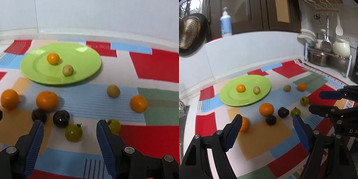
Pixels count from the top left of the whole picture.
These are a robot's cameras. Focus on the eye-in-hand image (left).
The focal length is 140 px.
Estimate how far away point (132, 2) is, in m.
0.372
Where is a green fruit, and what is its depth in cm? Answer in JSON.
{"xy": [73, 133], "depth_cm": 19.6}
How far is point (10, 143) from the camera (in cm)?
20.2
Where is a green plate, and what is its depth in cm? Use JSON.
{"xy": [86, 70], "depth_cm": 33.8}
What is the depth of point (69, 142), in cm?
20.7
